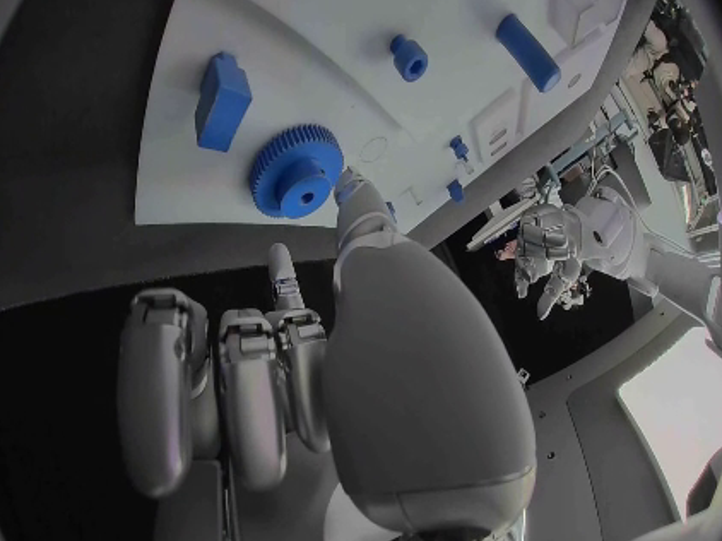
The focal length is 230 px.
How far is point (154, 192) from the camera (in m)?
0.092
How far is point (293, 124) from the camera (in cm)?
10.7
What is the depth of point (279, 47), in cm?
7.1
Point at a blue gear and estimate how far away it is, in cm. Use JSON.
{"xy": [293, 175], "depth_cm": 11.8}
